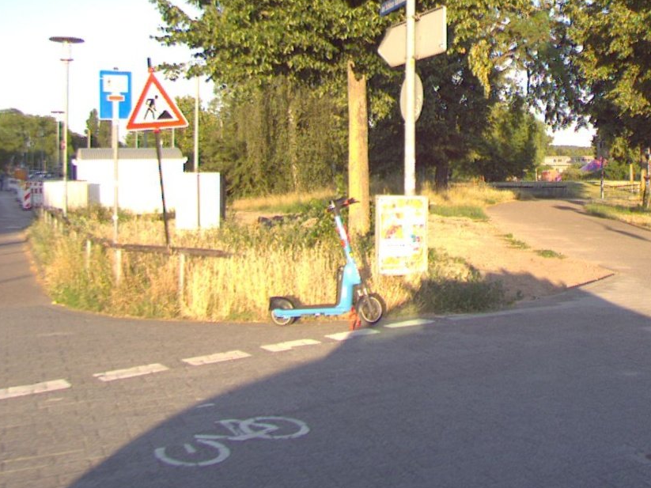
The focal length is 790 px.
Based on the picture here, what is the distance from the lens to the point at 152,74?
10.6 metres

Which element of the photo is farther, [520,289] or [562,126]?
[562,126]

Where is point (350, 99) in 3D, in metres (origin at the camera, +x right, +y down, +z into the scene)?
(0.41, -2.23, 12.48)

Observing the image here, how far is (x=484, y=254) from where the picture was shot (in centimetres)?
1347

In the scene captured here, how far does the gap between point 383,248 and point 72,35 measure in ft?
43.7

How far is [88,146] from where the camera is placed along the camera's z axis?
30.2 metres

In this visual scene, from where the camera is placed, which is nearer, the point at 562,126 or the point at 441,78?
the point at 441,78

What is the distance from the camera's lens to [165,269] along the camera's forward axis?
974cm

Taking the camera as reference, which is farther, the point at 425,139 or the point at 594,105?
the point at 594,105

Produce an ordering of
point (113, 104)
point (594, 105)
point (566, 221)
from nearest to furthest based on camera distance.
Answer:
point (113, 104)
point (566, 221)
point (594, 105)

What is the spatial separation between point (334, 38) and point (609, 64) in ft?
29.3

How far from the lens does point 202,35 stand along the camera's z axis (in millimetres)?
11764

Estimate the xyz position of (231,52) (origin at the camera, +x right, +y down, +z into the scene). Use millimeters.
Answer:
(-1409, -2805, 12007)

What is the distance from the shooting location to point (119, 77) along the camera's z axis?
34.6 feet

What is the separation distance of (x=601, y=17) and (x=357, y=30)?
879 cm

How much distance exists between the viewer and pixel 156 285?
9.55m

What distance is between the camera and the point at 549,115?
132 feet

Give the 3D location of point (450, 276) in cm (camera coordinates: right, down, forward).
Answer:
(154, 38, 962)

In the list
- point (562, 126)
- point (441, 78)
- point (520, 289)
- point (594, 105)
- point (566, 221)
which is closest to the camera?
point (520, 289)

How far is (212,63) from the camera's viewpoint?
468 inches

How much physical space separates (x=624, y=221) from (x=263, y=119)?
17190 mm

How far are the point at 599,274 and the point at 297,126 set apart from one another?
24800 mm

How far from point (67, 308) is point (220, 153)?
27.8 metres
